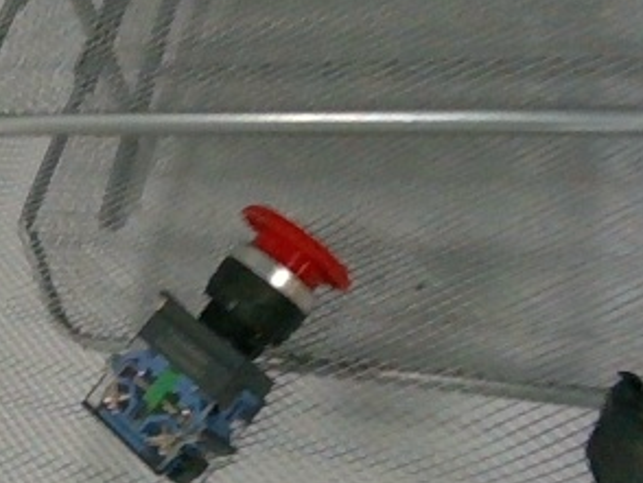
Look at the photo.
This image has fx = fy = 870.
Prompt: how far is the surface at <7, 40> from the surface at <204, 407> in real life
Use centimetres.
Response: 16.7

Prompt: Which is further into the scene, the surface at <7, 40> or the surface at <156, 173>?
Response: surface at <156, 173>

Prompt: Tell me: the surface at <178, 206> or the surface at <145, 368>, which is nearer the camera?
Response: surface at <145, 368>

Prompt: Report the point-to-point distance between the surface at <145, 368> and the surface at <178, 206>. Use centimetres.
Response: 18.7

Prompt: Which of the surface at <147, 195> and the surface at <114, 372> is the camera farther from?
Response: surface at <147, 195>

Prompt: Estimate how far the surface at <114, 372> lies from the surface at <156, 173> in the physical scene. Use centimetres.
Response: 20.4

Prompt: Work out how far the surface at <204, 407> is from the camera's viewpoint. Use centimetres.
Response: 23.9

